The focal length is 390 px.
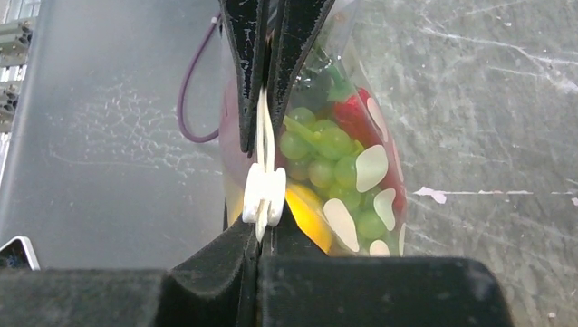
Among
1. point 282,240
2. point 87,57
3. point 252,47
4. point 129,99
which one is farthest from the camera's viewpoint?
point 87,57

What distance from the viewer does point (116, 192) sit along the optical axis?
1.761ft

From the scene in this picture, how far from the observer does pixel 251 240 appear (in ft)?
0.321

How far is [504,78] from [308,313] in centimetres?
47.6

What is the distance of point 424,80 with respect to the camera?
45.6cm

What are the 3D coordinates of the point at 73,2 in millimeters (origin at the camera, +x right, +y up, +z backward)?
(-364, 272, -649)

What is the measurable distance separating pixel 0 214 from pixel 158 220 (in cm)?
28.1

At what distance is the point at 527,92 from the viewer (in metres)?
0.422

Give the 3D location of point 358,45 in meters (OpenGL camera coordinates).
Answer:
(0.086, 0.147, -0.489)

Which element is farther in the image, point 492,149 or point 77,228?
point 77,228

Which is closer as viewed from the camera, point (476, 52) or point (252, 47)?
point (252, 47)

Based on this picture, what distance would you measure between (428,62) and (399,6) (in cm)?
8.5

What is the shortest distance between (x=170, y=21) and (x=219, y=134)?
21.0cm

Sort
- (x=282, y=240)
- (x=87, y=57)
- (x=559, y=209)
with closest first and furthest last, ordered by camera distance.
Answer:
(x=282, y=240)
(x=559, y=209)
(x=87, y=57)

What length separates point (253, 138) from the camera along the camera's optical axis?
0.483 feet

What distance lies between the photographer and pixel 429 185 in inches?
16.89

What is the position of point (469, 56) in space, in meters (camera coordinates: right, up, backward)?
(0.207, 0.123, -0.448)

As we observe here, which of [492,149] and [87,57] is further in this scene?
[87,57]

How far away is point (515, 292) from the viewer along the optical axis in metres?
0.385

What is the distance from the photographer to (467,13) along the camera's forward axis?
45.9cm

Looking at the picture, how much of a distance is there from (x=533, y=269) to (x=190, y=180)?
1.292 ft

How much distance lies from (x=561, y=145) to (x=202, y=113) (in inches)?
16.40

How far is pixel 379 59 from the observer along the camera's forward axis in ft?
1.564
